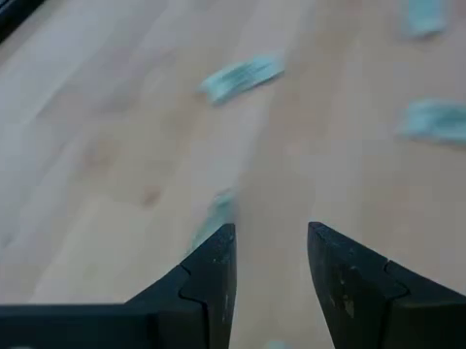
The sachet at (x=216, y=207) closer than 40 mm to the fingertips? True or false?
False.
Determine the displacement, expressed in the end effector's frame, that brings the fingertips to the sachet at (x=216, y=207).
Left by 26 mm / down by 30 mm / forward by 84 mm.
